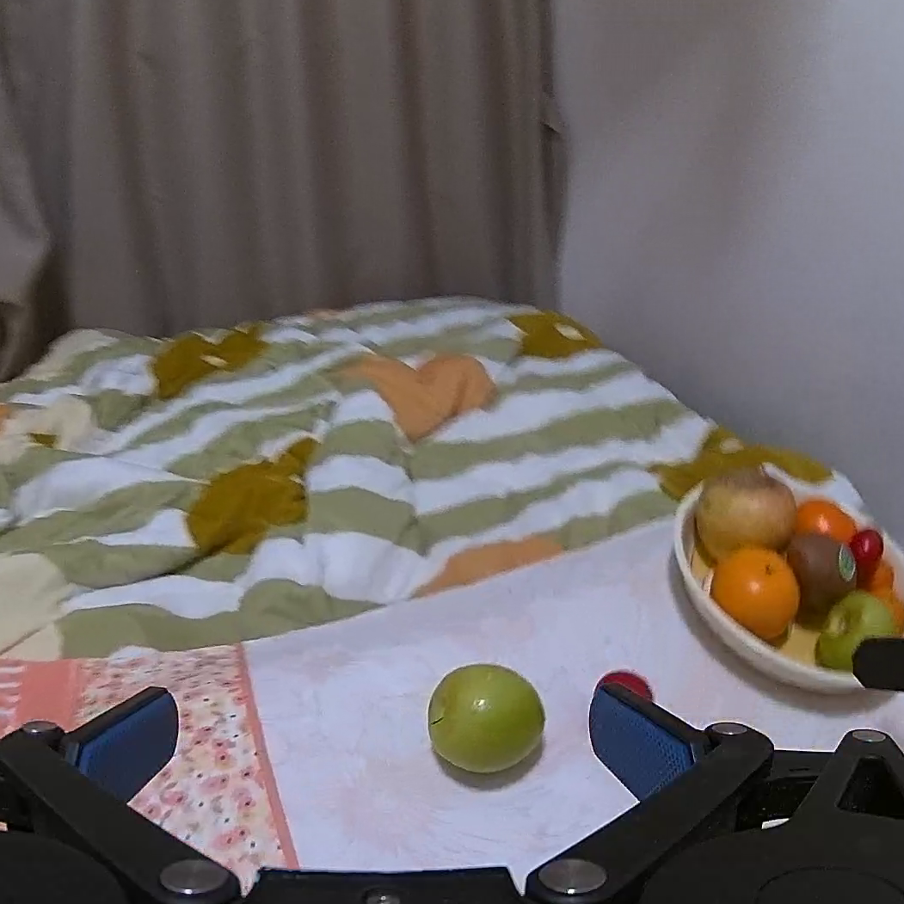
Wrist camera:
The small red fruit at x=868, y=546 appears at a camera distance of 34cm.
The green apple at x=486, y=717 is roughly 6cm across.
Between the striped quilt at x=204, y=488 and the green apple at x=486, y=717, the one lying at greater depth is the striped quilt.
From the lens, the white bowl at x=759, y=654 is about 31cm away.
